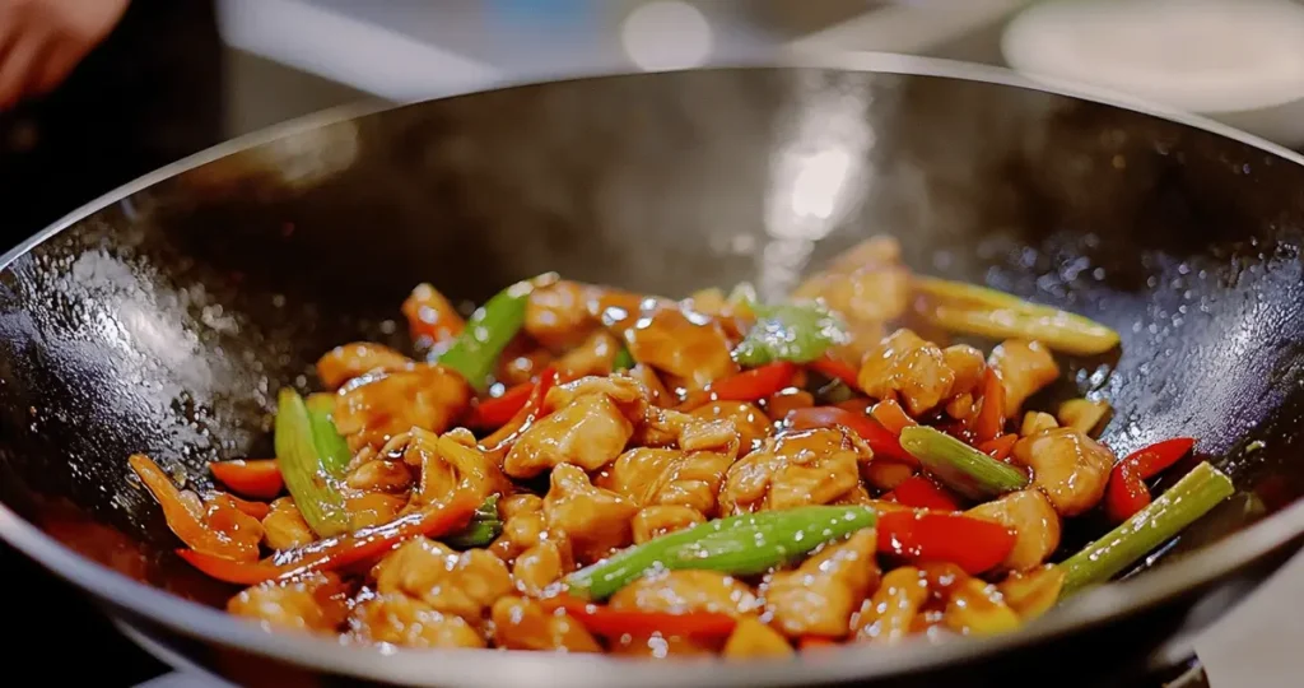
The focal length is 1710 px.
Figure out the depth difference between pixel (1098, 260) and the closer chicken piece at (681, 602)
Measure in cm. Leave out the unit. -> 12
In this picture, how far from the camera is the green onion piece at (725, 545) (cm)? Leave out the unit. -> 35
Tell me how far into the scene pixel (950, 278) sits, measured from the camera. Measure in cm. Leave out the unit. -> 48
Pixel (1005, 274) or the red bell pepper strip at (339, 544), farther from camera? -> pixel (1005, 274)
